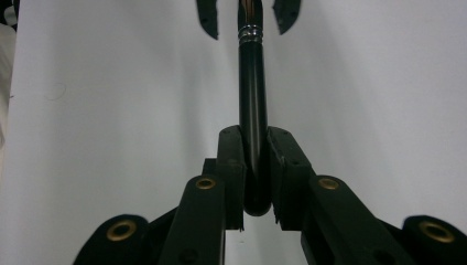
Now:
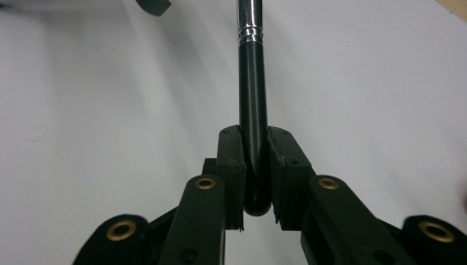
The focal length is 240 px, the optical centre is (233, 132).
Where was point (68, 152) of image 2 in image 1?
[84, 122]
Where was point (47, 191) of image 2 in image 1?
[59, 161]
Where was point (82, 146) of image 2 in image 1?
[98, 117]
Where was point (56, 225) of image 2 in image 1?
[64, 199]
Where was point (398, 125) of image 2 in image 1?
[456, 158]
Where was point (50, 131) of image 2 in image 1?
[68, 95]
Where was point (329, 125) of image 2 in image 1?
[373, 143]
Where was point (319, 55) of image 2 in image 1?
[380, 55]
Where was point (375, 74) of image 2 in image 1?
[443, 90]
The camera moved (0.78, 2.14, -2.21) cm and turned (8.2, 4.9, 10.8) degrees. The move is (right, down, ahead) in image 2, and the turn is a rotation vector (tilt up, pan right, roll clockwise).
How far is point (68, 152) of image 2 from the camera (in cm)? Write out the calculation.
Match in image 1: (84, 122)
Lens distortion: small
Without the rotation = (84, 122) rotated by (-8.2, -4.9, -10.8) degrees = (56, 189)
Parallax in y = 189 − 152 = 37 px
Pixels from centre = 189 − 132 = 57 px
Depth = (focal length × move down − pixels from centre × move ahead) ÷ parallax = (240 × 2.14 − 57 × (-2.21)) ÷ 37 = (513.6 − (-125.97)) ÷ 37 = 639.57 ÷ 37 = 17.3 cm
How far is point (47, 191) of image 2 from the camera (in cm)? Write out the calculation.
Match in image 1: (59, 161)
Lens distortion: small
Without the rotation = (59, 161) rotated by (-8.2, -4.9, -10.8) degrees = (31, 238)
Parallax in y = 238 − 191 = 47 px
Pixels from centre = 238 − 132 = 106 px
Depth = (focal length × move down − pixels from centre × move ahead) ÷ parallax = (240 × 2.14 − 106 × (-2.21)) ÷ 47 = (513.6 − (-234.26)) ÷ 47 = 747.86 ÷ 47 = 15.9 cm
